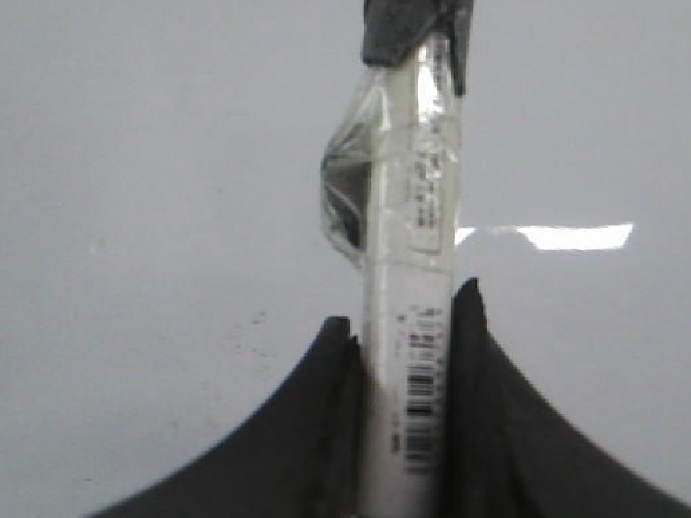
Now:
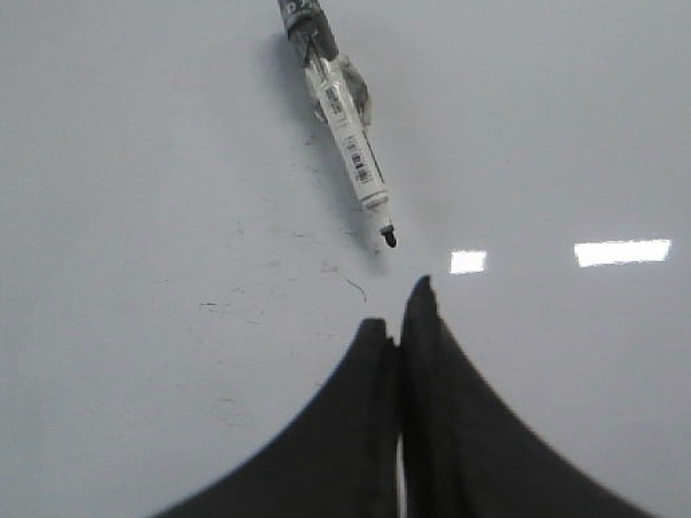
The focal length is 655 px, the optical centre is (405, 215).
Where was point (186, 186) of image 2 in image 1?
[122, 366]
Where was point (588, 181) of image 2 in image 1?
[569, 378]
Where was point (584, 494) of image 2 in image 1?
on the gripper
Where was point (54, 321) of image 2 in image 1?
out of view
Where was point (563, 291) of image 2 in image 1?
hidden
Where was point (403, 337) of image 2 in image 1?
on the gripper
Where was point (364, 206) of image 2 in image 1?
hidden
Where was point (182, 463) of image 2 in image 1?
out of view
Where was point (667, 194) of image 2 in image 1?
[652, 397]
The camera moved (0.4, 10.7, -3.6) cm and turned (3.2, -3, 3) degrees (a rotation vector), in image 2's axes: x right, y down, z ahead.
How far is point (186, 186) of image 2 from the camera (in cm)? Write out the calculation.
Match in image 1: (122, 366)
Lens distortion: small
With the camera's turn undone = (122, 366) rotated by (-3.2, 3, -3) degrees = (167, 415)
Disparity in y = 415 - 186 = 229 px
Pixels from centre = 415 - 215 = 200 px
Depth = (focal length · move down - pixels from centre · move ahead) / disparity = (655 · 10.7 - 200 · (-3.6)) / 229 = (7008.5 - (-720)) / 229 = 7728.5 / 229 = 33.7 cm
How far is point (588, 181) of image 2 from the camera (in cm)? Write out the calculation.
Match in image 1: (569, 378)
Lens distortion: small
With the camera's turn undone = (569, 378) rotated by (-3.2, 3, -3) degrees = (618, 410)
Disparity in y = 410 - 181 = 229 px
Pixels from centre = 410 - 215 = 195 px
Depth = (focal length · move down - pixels from centre · move ahead) / disparity = (655 · 10.7 - 195 · (-3.6)) / 229 = (7008.5 - (-702)) / 229 = 7710.5 / 229 = 33.7 cm
